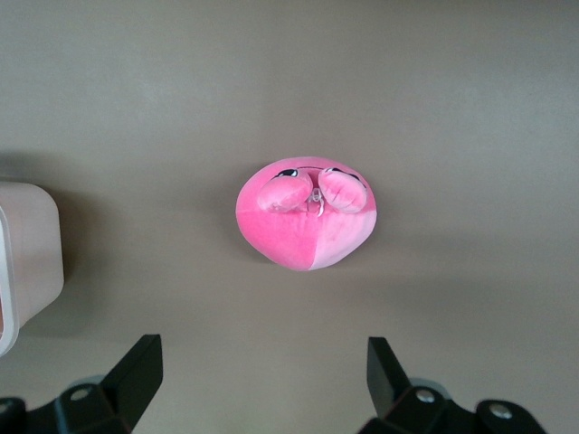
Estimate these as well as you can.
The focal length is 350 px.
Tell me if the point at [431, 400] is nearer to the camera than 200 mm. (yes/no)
yes
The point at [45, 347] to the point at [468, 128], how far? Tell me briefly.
The distance separating the point at [45, 347] and the point at [468, 128] is roughly 765 mm.
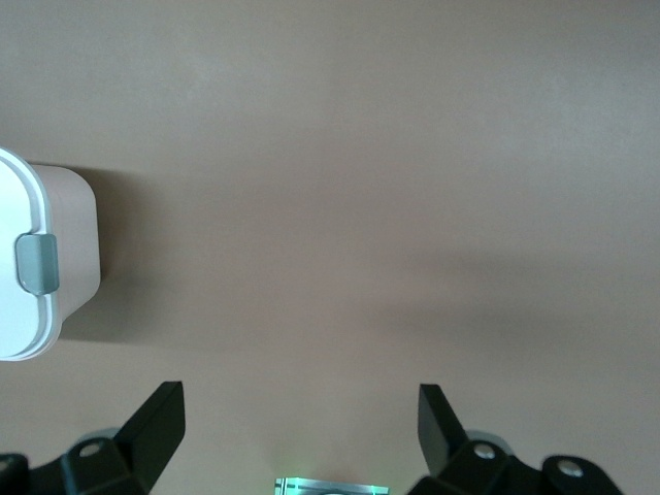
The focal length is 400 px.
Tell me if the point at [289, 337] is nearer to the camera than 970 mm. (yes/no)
yes
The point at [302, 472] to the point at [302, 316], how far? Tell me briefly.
The distance separating the point at [302, 472] and the point at [302, 316] is roughly 284 mm.
